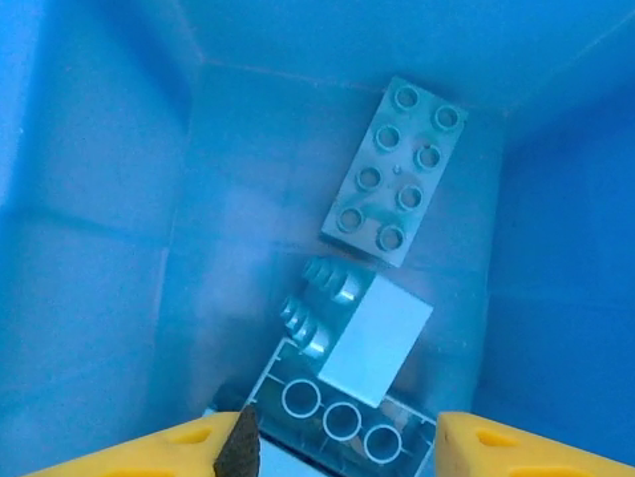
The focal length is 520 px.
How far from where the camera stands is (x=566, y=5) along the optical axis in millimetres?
131

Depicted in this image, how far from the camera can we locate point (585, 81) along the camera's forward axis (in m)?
0.15

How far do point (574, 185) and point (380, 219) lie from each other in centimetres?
6.6

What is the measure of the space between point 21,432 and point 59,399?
15 mm

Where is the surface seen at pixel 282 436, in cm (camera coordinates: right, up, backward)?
(-1.1, -6.4, -16.9)

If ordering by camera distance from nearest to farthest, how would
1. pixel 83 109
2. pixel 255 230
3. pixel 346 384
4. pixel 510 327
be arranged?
pixel 83 109
pixel 346 384
pixel 510 327
pixel 255 230

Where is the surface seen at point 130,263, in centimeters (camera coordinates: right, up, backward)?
(-5.7, -0.8, -16.0)

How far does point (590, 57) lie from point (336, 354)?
4.59 inches

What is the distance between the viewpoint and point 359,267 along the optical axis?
6.77 inches

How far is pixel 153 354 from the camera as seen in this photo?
0.20 meters

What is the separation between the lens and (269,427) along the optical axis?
169 mm

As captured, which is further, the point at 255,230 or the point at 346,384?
the point at 255,230

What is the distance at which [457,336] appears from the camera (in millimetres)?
202

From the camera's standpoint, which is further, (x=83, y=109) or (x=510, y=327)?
(x=510, y=327)

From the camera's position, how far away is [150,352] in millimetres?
193

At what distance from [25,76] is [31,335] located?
5.1 centimetres

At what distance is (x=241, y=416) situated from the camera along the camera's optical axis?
85 millimetres

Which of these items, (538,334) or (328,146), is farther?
(328,146)

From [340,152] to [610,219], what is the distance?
10.3 centimetres

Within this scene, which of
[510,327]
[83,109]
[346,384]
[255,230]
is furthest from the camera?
[255,230]

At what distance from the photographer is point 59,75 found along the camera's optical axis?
0.10 m

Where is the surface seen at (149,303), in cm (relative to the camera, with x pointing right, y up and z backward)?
(-5.9, -2.3, -18.6)

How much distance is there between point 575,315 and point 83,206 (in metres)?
0.13
